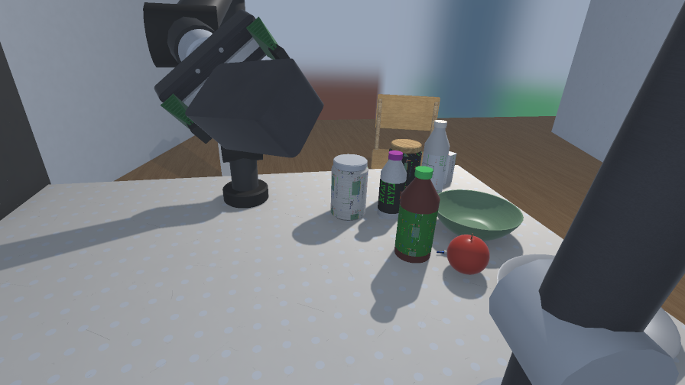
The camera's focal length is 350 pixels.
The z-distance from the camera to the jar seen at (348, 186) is 728 mm.
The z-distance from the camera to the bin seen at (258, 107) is 273 mm.
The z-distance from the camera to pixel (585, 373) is 232 mm.
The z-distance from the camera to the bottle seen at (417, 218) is 598 mm.
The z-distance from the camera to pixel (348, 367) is 437 mm.
